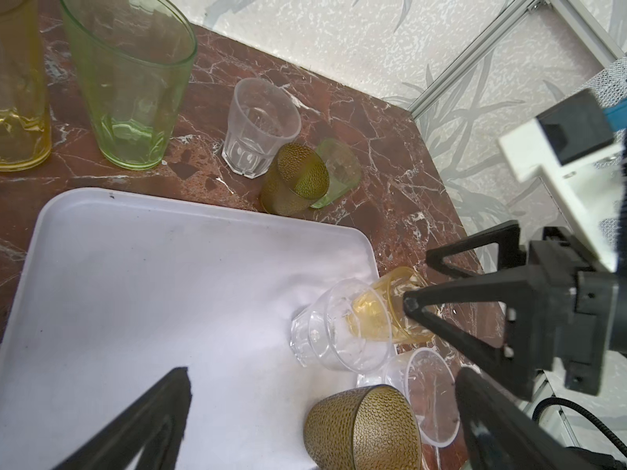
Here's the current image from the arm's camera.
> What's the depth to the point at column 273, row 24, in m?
approximately 0.503m
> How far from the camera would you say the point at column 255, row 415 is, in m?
approximately 0.259m
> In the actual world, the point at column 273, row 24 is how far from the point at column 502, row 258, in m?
approximately 0.541m
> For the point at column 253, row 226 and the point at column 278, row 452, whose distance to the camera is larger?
the point at column 253, row 226
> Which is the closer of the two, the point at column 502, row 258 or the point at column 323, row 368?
the point at column 502, row 258
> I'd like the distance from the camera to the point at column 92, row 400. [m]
approximately 0.208m
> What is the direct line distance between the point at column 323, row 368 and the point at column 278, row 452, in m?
approximately 0.088m
